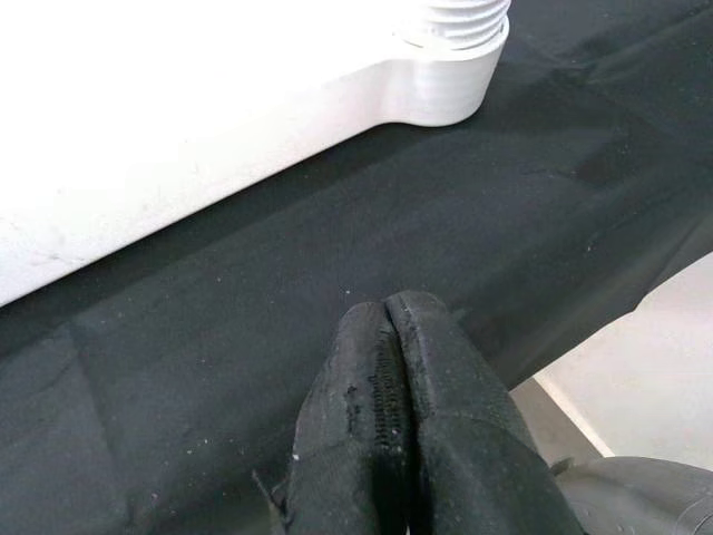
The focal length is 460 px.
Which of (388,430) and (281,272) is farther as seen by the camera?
(281,272)

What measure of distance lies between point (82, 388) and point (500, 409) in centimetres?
18.5

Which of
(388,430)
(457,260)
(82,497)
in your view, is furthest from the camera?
(457,260)

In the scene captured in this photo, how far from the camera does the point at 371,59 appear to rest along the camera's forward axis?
0.723 ft

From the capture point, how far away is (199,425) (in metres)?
0.182

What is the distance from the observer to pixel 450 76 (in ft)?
0.752

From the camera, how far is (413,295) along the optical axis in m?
0.092

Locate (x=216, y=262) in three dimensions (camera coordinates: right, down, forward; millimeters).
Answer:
(-69, -2, 216)

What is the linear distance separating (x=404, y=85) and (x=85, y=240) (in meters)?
0.171

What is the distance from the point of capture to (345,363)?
0.230 feet

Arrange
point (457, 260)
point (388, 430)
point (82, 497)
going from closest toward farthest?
point (388, 430), point (82, 497), point (457, 260)

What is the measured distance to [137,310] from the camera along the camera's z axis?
0.205 meters

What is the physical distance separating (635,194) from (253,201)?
8.05 inches

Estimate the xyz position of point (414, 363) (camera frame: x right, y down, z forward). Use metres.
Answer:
(0.008, 0.015, 0.071)

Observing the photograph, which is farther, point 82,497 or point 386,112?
point 386,112

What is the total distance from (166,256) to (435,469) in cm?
19.1

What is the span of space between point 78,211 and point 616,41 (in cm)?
34.5

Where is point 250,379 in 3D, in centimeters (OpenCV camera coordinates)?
(-4.7, 4.8, 19.2)

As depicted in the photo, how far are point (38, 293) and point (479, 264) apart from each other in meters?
0.206

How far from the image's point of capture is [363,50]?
0.222 m

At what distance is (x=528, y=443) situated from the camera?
64 millimetres

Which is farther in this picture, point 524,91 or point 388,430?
point 524,91

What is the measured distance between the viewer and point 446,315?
0.084 m
